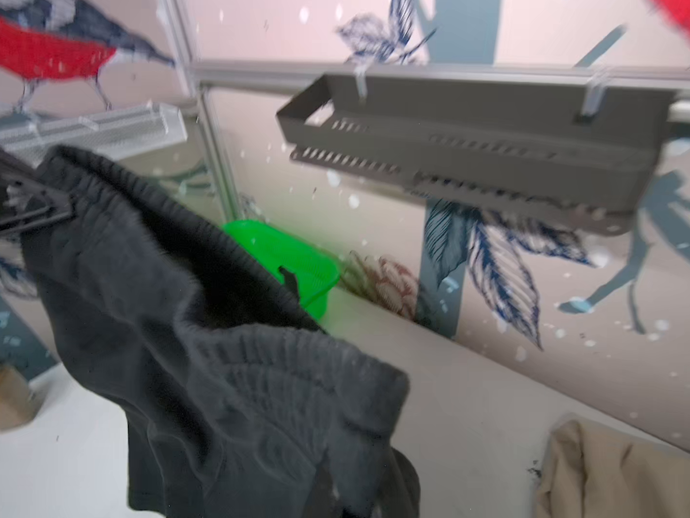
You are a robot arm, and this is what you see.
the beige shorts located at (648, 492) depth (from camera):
35.8 cm
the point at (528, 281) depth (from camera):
48.8 cm
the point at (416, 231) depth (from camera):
58.0 cm
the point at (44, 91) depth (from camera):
57.6 cm
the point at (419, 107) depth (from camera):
42.7 cm
